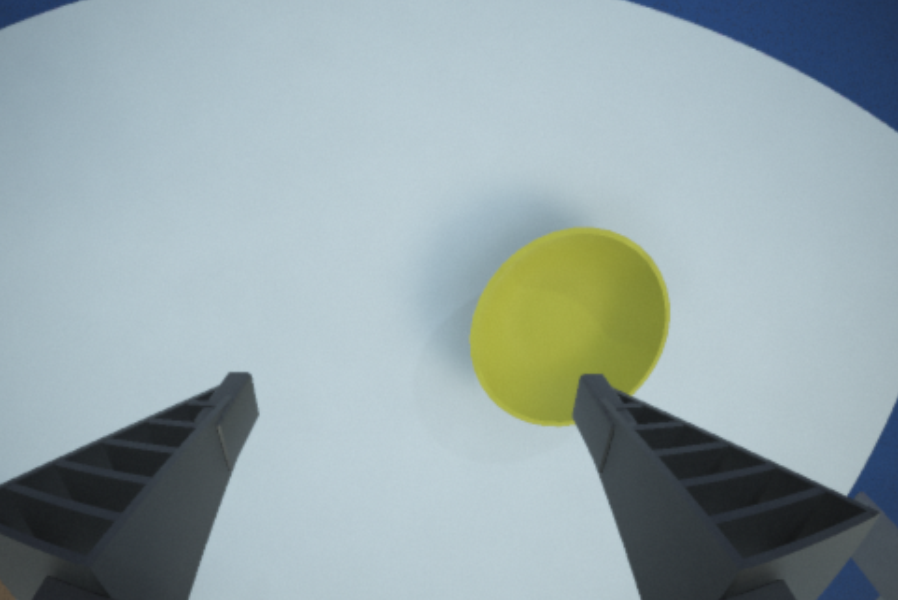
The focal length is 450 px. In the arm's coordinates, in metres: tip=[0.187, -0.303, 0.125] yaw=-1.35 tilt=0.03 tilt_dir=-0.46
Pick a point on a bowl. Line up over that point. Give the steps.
Bowl: at (568, 322)
Spot straight below the gripper: (412, 260)
Offset right in the picture: about 0.082 m
Offset up in the picture: about -0.031 m
Picture right, in the arm's axes = (cos(yaw), sin(yaw)) = (cos(-1.35), sin(-1.35)) = (0.219, -0.976)
Picture up, in the arm's axes = (-sin(yaw), cos(yaw)) = (0.976, 0.219)
Move = offset right * picture right + offset up * picture up = 0.082 * (0.219, -0.976) + (-0.031) * (0.976, 0.219) = (-0.012, -0.087) m
Target = tip + move = (0.187, -0.303) + (-0.012, -0.087) = (0.175, -0.390) m
Length of the move = sqrt((-0.012)^2 + (-0.087)^2) = 0.088 m
Lined up before the move (within 0.02 m)? 0.088 >= 0.02, so no
